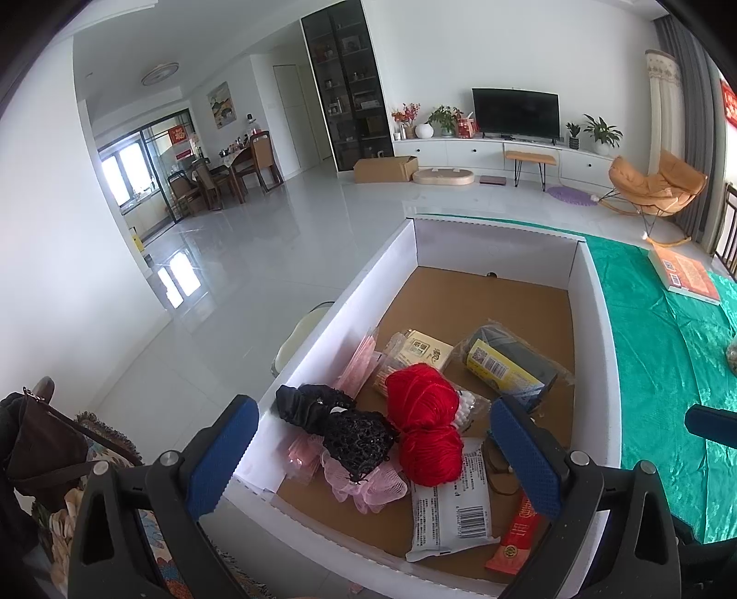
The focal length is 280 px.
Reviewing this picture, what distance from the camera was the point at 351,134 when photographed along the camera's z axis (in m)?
2.88

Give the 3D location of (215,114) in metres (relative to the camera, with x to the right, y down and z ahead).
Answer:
(-2.625, -3.380, 3.276)

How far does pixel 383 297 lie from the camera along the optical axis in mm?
439

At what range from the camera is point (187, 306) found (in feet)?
5.88

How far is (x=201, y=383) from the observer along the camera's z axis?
124.3 centimetres

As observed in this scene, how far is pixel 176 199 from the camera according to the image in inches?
140.70

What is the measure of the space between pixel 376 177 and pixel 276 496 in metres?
3.00

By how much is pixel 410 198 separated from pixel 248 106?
3.06m

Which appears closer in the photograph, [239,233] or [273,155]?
[239,233]

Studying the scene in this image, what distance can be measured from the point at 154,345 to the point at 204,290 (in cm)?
58.7

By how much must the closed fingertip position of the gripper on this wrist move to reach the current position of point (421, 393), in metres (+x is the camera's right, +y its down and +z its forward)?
(0.026, 0.007, 0.017)

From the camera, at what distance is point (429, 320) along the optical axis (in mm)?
434

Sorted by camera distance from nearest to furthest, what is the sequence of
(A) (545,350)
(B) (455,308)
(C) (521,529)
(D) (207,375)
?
(C) (521,529) → (A) (545,350) → (B) (455,308) → (D) (207,375)

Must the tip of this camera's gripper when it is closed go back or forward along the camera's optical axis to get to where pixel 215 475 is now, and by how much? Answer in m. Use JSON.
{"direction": "back", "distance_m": 0.065}

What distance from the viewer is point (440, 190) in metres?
2.35

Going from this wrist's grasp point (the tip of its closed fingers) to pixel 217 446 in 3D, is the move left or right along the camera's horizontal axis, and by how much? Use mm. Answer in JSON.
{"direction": "left", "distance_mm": 47}

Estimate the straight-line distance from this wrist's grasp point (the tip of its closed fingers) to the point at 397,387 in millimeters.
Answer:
30

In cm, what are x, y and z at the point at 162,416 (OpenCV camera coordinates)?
(-110.1, 52.3, 111.5)

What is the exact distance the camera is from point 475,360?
19.4 cm

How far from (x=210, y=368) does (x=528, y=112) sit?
334.9 cm

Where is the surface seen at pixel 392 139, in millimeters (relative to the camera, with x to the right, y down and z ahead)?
(217, -1933, 2668)

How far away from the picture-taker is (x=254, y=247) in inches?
87.51

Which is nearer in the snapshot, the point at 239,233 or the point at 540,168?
the point at 540,168

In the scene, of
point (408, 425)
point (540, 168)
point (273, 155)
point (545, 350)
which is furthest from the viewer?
point (273, 155)

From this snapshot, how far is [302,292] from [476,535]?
61.24 inches

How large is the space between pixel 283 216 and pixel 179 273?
1194mm
